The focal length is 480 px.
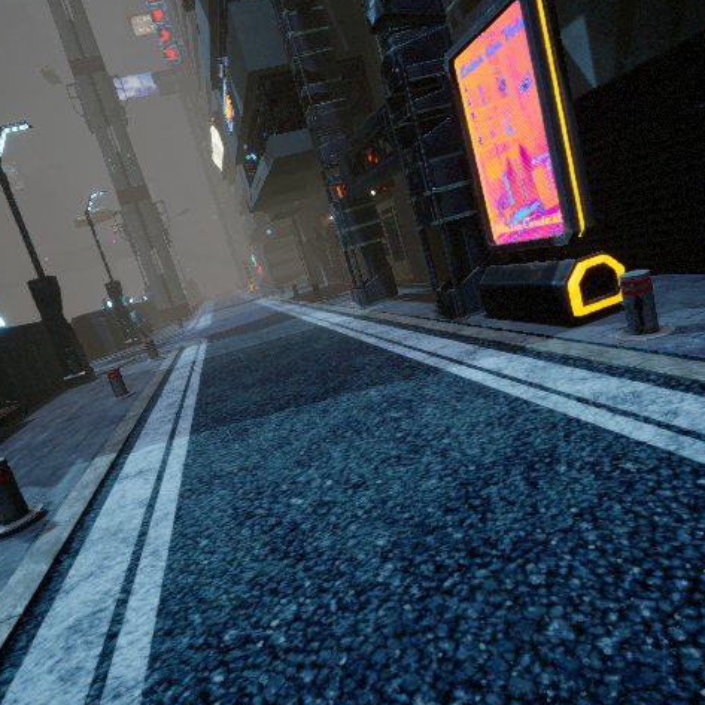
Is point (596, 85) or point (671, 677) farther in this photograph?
point (596, 85)

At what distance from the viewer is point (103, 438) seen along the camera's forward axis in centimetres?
636

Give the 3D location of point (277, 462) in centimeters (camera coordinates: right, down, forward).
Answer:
(-62, 90, 393)

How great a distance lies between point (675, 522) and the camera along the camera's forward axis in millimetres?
2103

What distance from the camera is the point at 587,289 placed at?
504 centimetres

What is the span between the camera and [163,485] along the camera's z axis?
415 centimetres

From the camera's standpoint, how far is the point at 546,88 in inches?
182

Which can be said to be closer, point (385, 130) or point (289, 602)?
point (289, 602)

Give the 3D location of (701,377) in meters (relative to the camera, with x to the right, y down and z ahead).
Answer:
(2.33, 0.16, 3.27)

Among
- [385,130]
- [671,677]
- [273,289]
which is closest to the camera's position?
[671,677]

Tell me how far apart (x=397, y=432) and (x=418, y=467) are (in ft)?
2.15

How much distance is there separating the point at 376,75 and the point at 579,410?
1101cm

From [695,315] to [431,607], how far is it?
393 cm

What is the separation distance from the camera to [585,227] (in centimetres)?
498

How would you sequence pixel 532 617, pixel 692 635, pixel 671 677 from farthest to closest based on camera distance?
1. pixel 532 617
2. pixel 692 635
3. pixel 671 677

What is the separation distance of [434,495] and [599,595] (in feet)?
3.52

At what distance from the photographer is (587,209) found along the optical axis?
492 centimetres

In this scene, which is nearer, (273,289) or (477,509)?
(477,509)

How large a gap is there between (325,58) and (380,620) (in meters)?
11.3

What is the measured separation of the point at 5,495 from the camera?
405 cm

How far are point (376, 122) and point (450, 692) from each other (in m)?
8.23

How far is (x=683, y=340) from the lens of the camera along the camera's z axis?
391 centimetres

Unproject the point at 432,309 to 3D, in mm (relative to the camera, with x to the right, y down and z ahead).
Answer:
(1430, -786, 8572)
